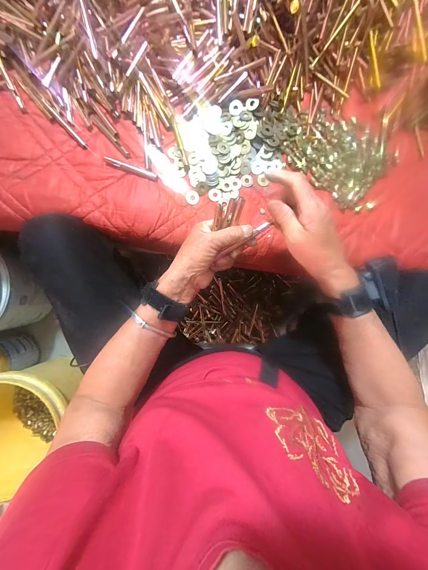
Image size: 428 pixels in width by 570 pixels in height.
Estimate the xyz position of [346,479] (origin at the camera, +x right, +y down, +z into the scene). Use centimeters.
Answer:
(12.8, 18.8, 22.6)

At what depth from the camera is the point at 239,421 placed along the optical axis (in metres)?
0.250

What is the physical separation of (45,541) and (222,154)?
47.4cm

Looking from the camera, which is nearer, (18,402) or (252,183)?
(252,183)

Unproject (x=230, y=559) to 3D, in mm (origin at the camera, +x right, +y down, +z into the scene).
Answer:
(10, 169, 144)

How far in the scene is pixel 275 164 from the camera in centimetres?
40.8

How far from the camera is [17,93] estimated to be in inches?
15.11

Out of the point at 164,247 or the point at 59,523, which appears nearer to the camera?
the point at 59,523

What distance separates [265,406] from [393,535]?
0.441ft

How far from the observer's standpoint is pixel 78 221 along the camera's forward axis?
1.187ft

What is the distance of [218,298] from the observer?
26.41 inches

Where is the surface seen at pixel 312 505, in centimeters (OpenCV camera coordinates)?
(7.6, 17.1, 18.1)

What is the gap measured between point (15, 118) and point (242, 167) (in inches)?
15.09

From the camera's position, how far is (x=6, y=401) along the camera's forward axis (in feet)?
2.295

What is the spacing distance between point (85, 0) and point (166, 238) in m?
0.383

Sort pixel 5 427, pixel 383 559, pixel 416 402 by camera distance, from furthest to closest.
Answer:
pixel 5 427 → pixel 416 402 → pixel 383 559

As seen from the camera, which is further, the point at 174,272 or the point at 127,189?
the point at 127,189

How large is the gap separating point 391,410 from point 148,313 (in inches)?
12.43

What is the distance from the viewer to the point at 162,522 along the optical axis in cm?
16.2

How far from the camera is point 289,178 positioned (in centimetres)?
27.4

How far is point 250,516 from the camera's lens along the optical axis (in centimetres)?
16.7

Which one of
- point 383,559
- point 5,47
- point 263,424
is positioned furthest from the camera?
point 5,47

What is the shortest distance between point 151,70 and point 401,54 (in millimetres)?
431
